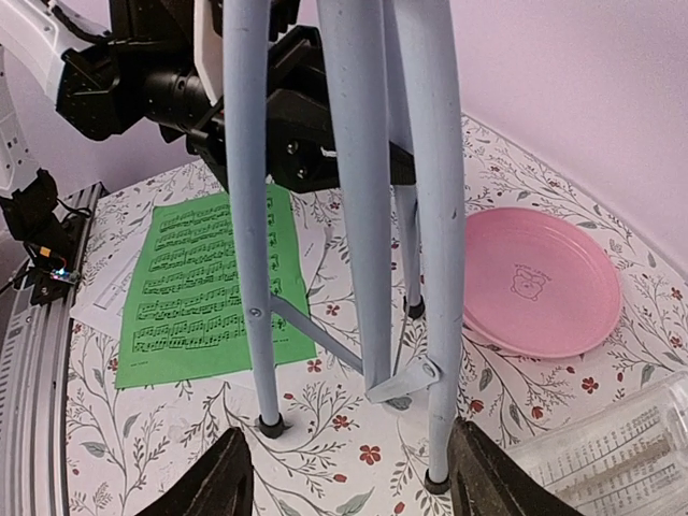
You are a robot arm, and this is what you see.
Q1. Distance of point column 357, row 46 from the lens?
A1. 0.094 meters

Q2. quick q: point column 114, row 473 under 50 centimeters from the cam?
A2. yep

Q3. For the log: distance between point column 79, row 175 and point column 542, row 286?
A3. 0.806 meters

